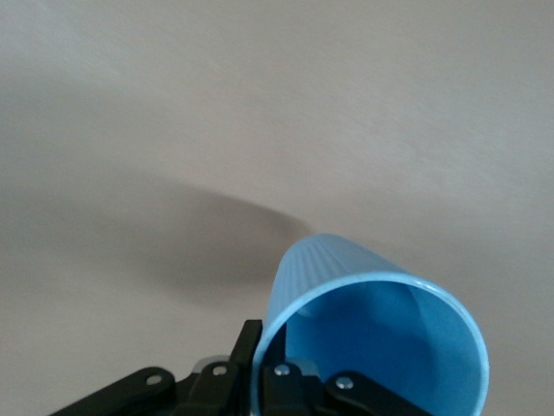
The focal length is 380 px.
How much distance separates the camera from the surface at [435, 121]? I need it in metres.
The surface at [435, 121] is at a depth of 0.259 m.
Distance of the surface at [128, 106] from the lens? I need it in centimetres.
The distance between the lens and the surface at [128, 106] is 23.9 cm.
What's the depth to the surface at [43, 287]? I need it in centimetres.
The depth of the surface at [43, 287] is 26.0 cm.
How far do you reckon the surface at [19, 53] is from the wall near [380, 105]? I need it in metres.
A string stretched from the surface at [19, 53] to the wall near [380, 105] would measure 0.226 m.
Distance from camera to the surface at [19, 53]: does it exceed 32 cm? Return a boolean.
false
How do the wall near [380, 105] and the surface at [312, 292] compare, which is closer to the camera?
Of the two, the wall near [380, 105] and the surface at [312, 292], the one nearest the camera is the surface at [312, 292].
